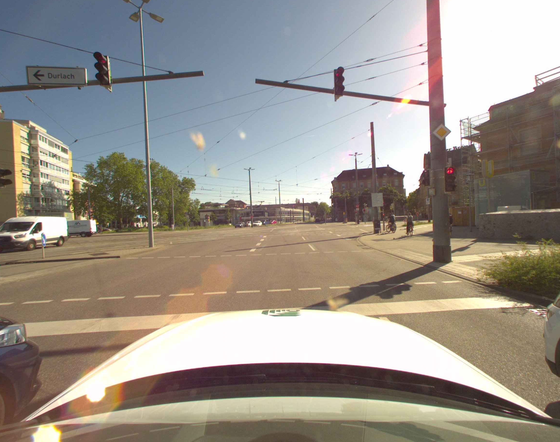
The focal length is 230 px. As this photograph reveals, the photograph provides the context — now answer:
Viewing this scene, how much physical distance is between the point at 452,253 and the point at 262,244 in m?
10.1

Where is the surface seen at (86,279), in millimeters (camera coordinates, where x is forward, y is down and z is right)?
(6483, 1617, -5381)

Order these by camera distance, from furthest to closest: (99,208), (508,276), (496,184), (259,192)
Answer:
1. (99,208)
2. (259,192)
3. (496,184)
4. (508,276)

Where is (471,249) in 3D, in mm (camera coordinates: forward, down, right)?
(9697, 1167, 7852)

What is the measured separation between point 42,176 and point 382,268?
71.8 m

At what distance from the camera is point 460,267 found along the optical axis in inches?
276

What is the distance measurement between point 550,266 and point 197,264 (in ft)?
30.5

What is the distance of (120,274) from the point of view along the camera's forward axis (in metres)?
7.06

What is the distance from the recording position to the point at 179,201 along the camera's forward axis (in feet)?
240

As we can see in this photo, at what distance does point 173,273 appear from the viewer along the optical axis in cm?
715

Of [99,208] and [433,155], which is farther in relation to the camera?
[99,208]

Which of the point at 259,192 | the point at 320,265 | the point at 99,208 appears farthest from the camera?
the point at 99,208

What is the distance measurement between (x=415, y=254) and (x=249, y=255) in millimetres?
7106

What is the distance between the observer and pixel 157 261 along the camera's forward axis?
9.42 metres

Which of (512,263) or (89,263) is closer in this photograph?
(512,263)

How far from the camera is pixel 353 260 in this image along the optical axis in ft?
29.3

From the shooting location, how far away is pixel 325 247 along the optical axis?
13041 millimetres

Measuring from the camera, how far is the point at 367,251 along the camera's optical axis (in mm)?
11210

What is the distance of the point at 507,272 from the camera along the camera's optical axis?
16.4 ft

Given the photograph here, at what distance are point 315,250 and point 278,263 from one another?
4.24m

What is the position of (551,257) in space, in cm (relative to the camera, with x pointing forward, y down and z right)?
(492, 75, 562)

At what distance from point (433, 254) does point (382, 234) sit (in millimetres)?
12370

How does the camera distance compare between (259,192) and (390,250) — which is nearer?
(390,250)
